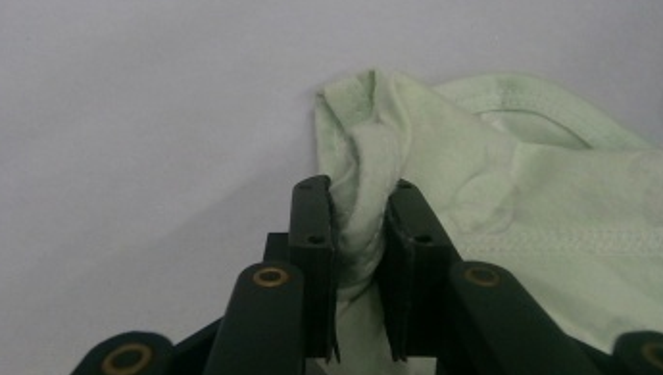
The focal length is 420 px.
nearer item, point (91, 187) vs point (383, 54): point (91, 187)
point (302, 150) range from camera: 121 mm
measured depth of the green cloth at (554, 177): 100 mm
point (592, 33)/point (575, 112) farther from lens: point (592, 33)
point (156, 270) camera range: 103 mm
